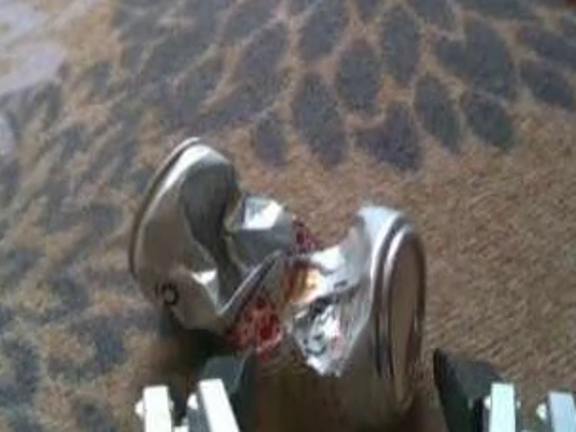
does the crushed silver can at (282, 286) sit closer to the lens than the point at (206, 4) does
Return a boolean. true
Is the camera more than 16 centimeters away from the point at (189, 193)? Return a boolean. true
